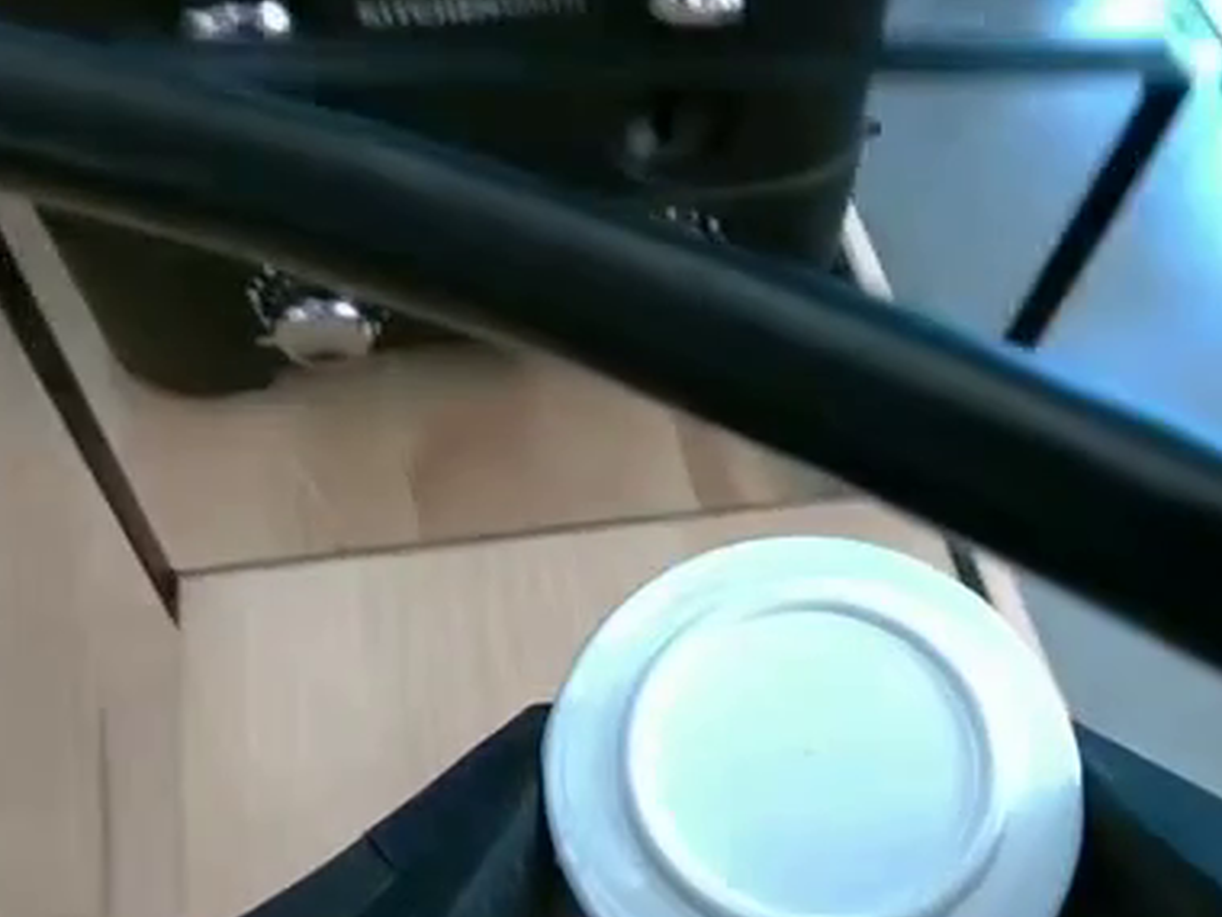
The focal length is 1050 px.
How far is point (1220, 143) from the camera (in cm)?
205.2
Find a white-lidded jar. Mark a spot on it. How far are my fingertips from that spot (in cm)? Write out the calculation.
Where the fingertips would meet: at (790, 751), depth: about 10.9 cm
White-lidded jar: at (815, 773), depth: about 8.7 cm
Forward = object depth - fingertip depth = 8.7 - 10.9 = -2.2 cm
Right of the fingertips: about 0.0 cm
Down from the fingertips: about -0.2 cm
Straight-line distance = sqrt(forward^2 + right^2 + down^2) = sqrt((-2.2)^2 + 0.0^2 + (-0.2)^2) = 2.2 cm
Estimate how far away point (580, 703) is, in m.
0.09
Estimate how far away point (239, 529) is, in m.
0.31
